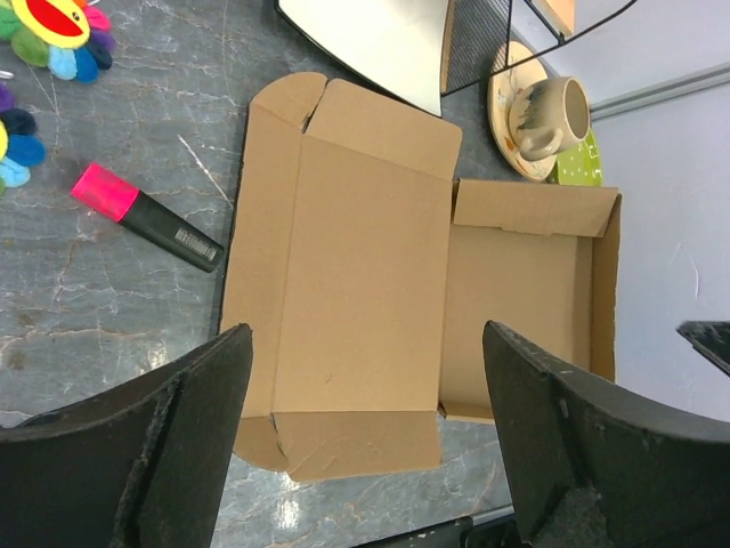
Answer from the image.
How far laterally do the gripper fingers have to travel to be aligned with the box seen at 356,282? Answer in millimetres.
13 millimetres left.
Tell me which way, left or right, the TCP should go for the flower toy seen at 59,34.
Looks like left.
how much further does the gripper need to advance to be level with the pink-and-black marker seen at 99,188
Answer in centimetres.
About 14.3 centimetres, forward only.
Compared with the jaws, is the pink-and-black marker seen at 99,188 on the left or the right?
Left, as far as I can tell.
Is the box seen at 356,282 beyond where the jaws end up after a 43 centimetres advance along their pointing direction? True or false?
False
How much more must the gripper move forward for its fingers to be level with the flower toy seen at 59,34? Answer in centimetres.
Something like 20.3 centimetres.
